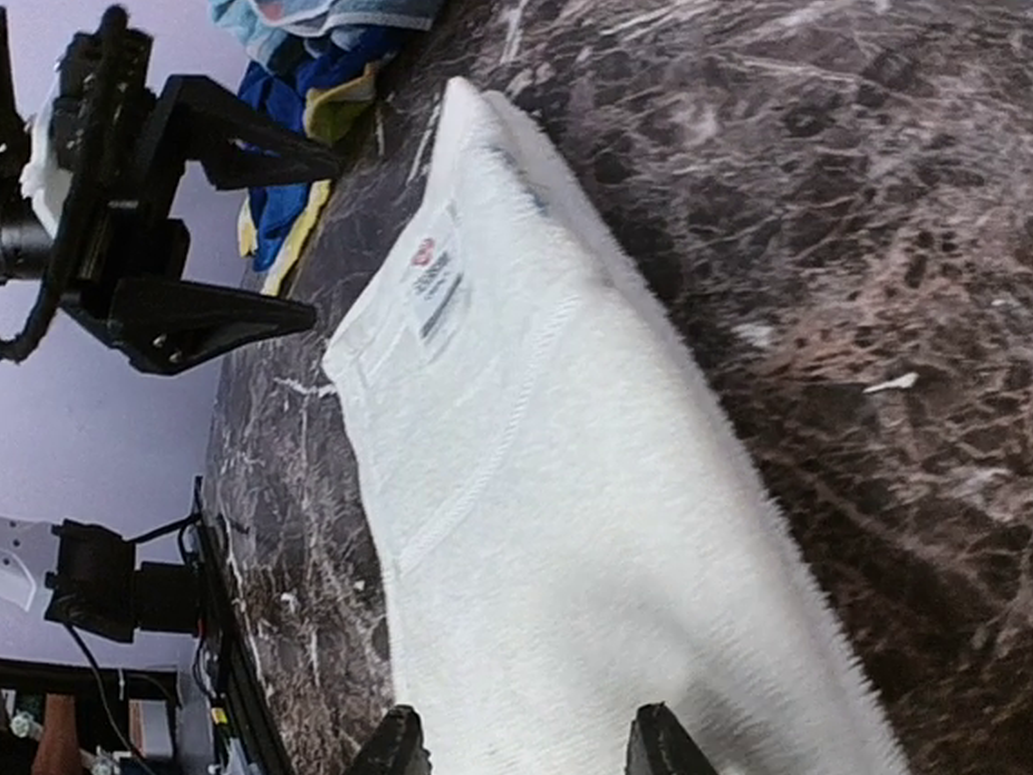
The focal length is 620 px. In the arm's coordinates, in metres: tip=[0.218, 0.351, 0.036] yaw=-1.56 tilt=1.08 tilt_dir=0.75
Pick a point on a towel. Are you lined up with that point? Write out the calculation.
Towel: at (591, 562)
Spot straight below the gripper: (617, 715)
Gap right in the image ≈ -0.004 m
Gap up in the image ≈ 0.030 m
Image right, in the arm's axes = (cos(yaw), sin(yaw)) = (cos(-1.56), sin(-1.56)) = (0.011, -1.000)
Image up, in the arm's axes = (-sin(yaw), cos(yaw)) = (1.000, 0.011)
Move = gap right × image right + gap up × image up = -0.004 × (0.011, -1.000) + 0.030 × (1.000, 0.011) = (0.030, 0.004) m
New position = tip + move = (0.218, 0.351) + (0.030, 0.004) = (0.248, 0.355) m
Length of the move = √(0.030² + 0.004²) = 0.030 m
Lined up (within 0.02 m)? 0.030 ≥ 0.02, so no
